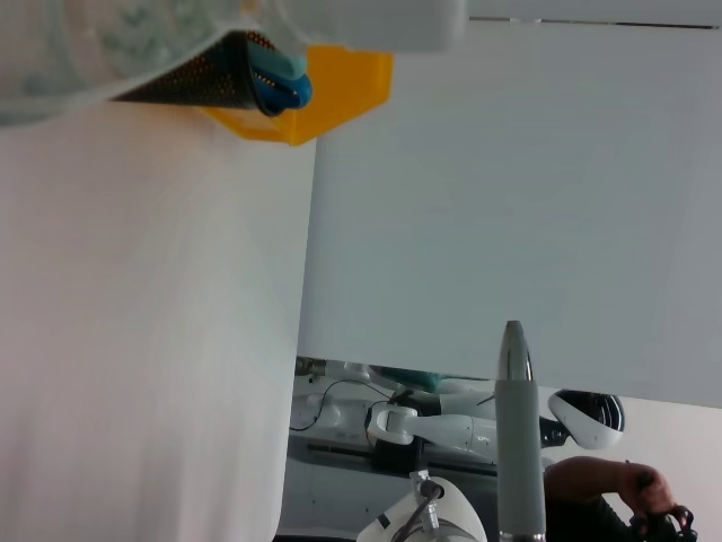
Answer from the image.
The depth of the holder at (204, 73) is twenty-four centimetres.
The depth of pixel (117, 287) is thirty-seven centimetres.
The depth of pixel (58, 384) is thirty-two centimetres.
The depth of pixel (663, 76) is seventy-three centimetres.
The depth of pixel (683, 469) is two hundred twenty-one centimetres.
The depth of pixel (258, 337) is sixty-two centimetres.
